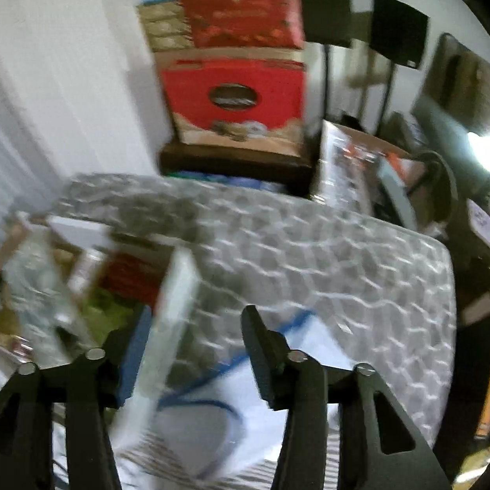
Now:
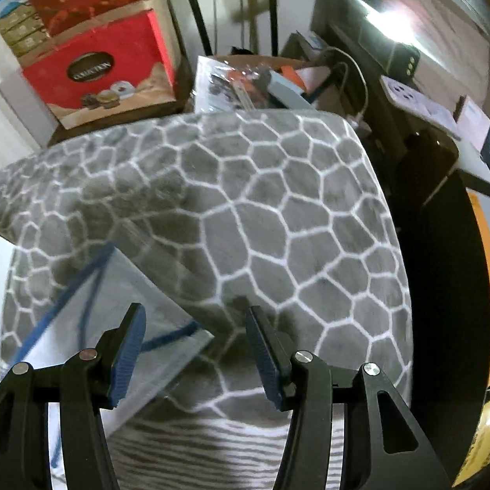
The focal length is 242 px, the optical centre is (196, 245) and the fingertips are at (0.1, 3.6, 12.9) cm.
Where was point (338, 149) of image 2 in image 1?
[440, 275]
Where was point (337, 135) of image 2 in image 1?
[440, 262]
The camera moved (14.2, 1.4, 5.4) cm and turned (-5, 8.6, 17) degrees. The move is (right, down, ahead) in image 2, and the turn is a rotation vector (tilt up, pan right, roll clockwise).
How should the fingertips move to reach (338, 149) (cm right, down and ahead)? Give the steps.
In image 1: (440, 275)
Lens distortion: too large to triangulate
Depth ≈ 16.1 cm
Right of the camera ≈ 11.6 cm
Down from the camera ≈ -7.9 cm
Offset = (right, down, depth) - fingertips = (11.6, -7.9, 16.1) - (0.1, 3.6, 12.9) = (11.5, -11.5, 3.2) cm
Between the fingers? no
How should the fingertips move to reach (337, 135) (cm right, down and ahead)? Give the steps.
In image 1: (440, 262)
Lens distortion: too large to triangulate
Depth ≈ 16.7 cm
Right of the camera ≈ 12.3 cm
Down from the camera ≈ -9.5 cm
Offset = (right, down, depth) - fingertips = (12.3, -9.5, 16.7) - (0.1, 3.6, 12.9) = (12.2, -13.1, 3.8) cm
Between the fingers? no
